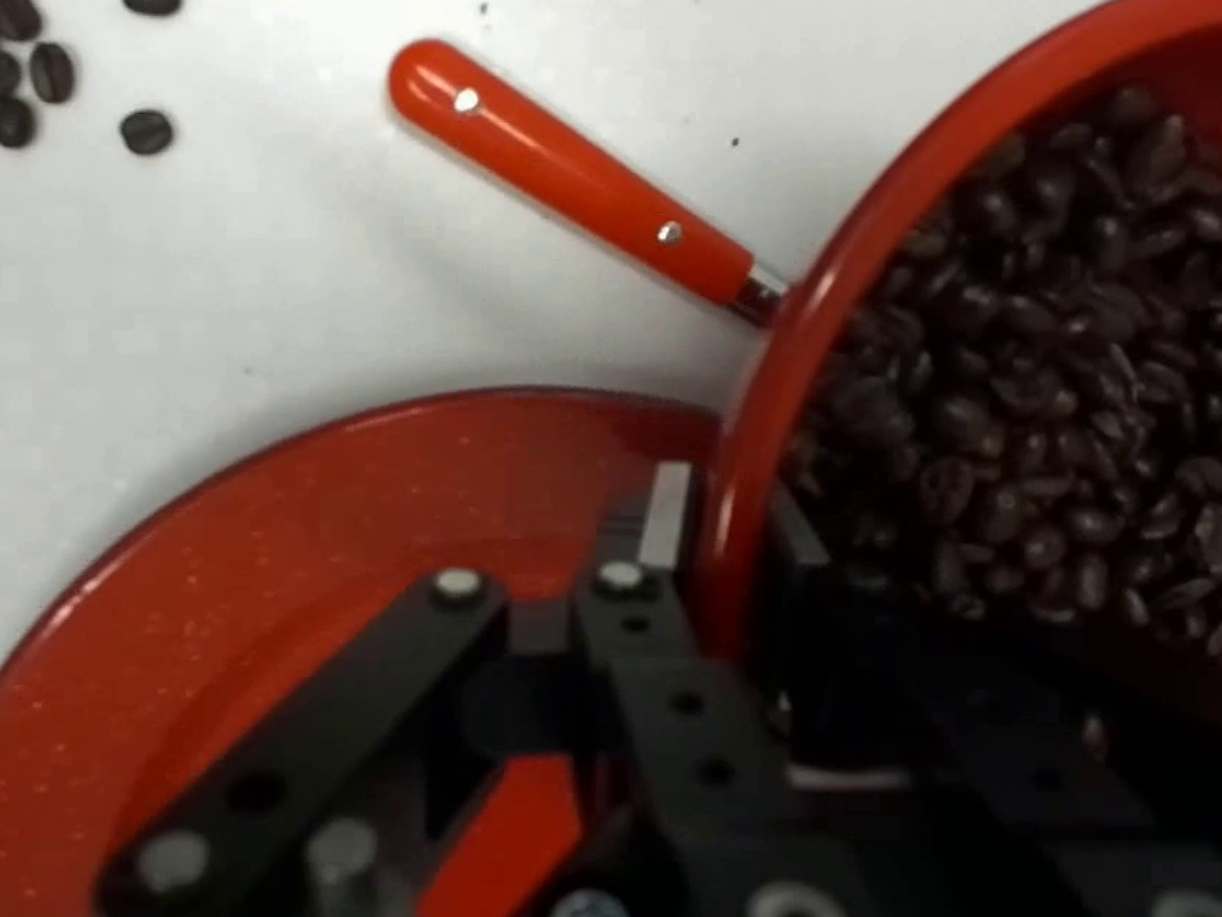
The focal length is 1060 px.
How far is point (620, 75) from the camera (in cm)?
22.7
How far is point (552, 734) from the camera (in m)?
0.12
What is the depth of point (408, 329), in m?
0.23
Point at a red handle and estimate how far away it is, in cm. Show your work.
Position in the image: (455, 98)
Edge pixels: (563, 214), (605, 152)
Size in the image = √((605 − 563)² + (214 − 152)²) = 75 px
Real size ≈ 1.5 cm
Depth = focal length × real size ÷ size in the image = 1060 × 1.5 ÷ 75 = 21.2 cm
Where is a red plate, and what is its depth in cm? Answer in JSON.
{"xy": [468, 478], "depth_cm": 21.4}
